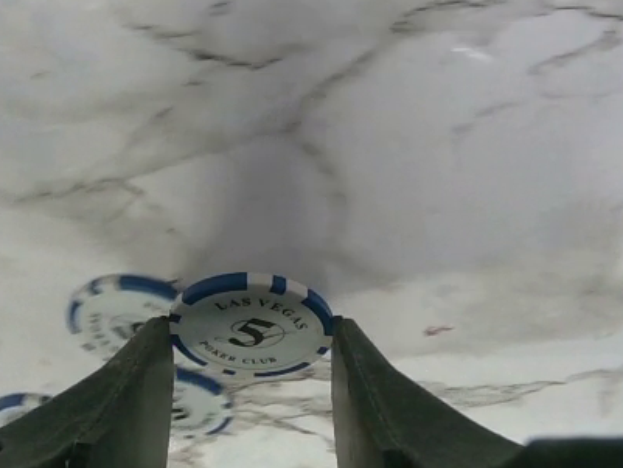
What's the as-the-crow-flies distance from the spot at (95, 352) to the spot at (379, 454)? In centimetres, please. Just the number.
13.4
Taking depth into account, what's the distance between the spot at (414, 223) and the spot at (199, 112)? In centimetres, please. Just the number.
5.5
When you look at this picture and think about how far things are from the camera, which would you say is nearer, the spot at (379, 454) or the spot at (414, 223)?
spot at (379, 454)
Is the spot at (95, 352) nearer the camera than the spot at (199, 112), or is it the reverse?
spot at (199, 112)
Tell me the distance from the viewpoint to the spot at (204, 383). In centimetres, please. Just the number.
19.1
